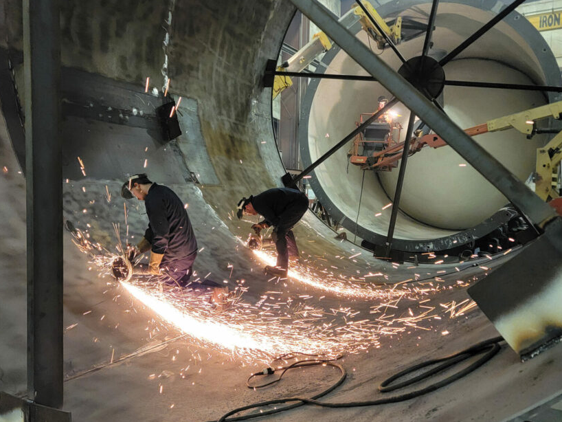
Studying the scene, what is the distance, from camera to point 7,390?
1.91 metres

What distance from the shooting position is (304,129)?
6.37m

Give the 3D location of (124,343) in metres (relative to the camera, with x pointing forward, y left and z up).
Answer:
(2.50, 0.81, -0.68)

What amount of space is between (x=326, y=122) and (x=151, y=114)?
3269 millimetres

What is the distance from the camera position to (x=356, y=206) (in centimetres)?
696

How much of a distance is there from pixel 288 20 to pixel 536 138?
3.98 meters

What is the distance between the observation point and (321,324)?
3227 millimetres

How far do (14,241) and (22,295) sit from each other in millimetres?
325

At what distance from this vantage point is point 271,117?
5631 mm

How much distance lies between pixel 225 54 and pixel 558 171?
14.0 feet

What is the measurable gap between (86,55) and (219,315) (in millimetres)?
2146

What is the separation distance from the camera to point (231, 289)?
3615mm

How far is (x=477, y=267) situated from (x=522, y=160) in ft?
10.6

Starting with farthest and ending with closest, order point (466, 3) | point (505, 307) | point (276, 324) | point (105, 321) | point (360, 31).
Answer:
1. point (360, 31)
2. point (466, 3)
3. point (276, 324)
4. point (105, 321)
5. point (505, 307)

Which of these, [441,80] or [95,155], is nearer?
[95,155]

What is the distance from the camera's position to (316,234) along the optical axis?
5.47 meters

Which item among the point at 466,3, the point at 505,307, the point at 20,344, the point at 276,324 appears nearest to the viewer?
the point at 505,307

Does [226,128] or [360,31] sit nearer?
[226,128]

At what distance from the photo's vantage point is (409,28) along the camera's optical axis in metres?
7.08

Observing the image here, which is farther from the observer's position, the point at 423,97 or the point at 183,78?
the point at 183,78

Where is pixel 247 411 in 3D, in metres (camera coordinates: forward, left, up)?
(1.89, 0.13, -0.77)

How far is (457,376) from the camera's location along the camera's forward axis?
1.46m

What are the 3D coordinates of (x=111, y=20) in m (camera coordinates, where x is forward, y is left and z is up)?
(3.73, 1.29, 1.45)
